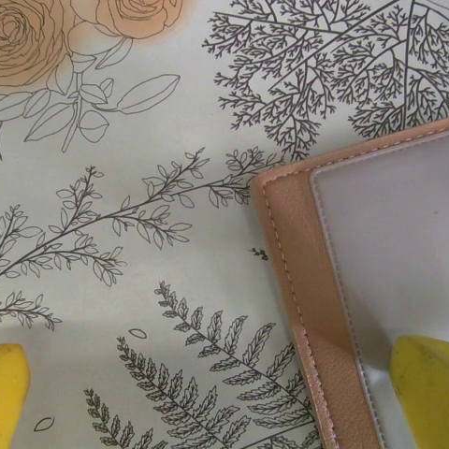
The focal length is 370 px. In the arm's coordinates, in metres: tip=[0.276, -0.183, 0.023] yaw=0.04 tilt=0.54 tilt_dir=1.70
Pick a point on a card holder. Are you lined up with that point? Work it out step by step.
Card holder: at (380, 226)
Spot straight below the gripper: (210, 349)
Gap right in the picture ≈ 0.045 m
Gap up in the picture ≈ 0.033 m
Picture right, in the arm's axes = (cos(yaw), sin(yaw)) = (cos(0.04), sin(0.04)) = (0.999, 0.040)
Picture up, in the arm's axes = (-sin(yaw), cos(yaw)) = (-0.040, 0.999)
Move = gap right × picture right + gap up × picture up = 0.045 × (0.999, 0.040) + 0.033 × (-0.040, 0.999) = (0.044, 0.035) m
Goal = tip + move = (0.276, -0.183) + (0.044, 0.035) = (0.320, -0.148) m
Length of the move = √(0.044² + 0.035²) = 0.056 m
Lined up (within 0.02 m)? 0.056 ≥ 0.02, so no
